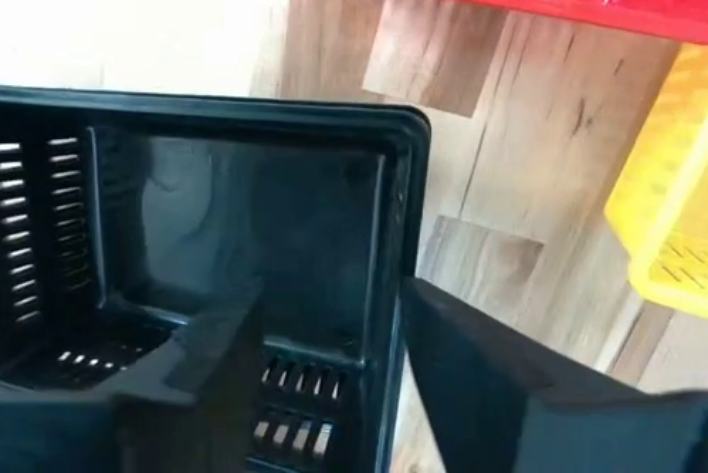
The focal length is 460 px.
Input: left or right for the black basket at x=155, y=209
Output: Left, that's it.
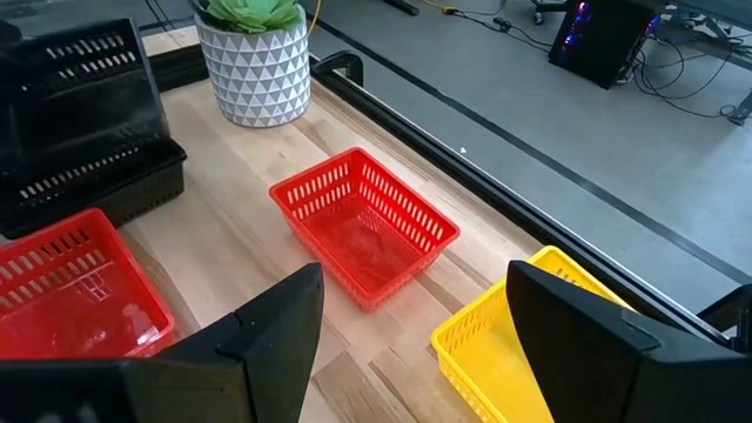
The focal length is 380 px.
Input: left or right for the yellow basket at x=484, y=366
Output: Right, that's it.
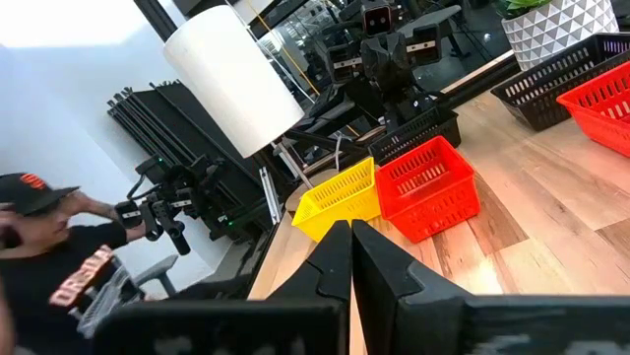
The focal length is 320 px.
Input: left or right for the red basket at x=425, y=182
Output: Right, that's it.
